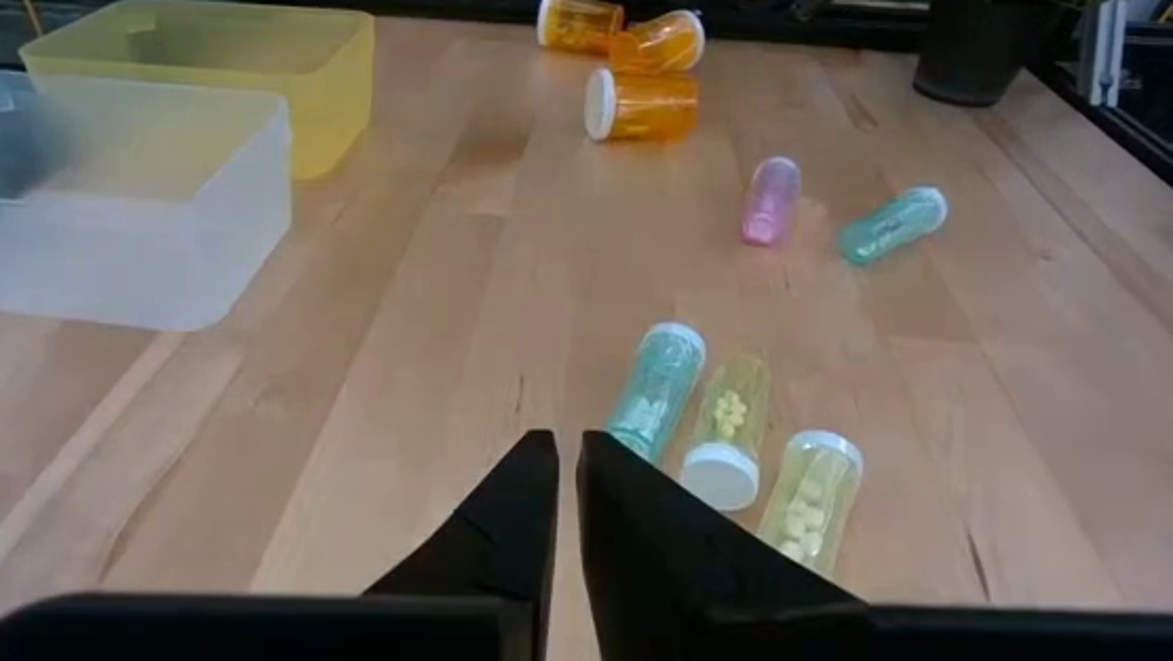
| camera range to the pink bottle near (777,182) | 15.5 in |
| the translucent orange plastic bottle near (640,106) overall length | 3.1 in |
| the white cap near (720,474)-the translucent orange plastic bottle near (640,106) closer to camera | the white cap |
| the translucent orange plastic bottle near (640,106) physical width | 1.6 in |
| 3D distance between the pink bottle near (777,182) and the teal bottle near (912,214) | 2.9 in |
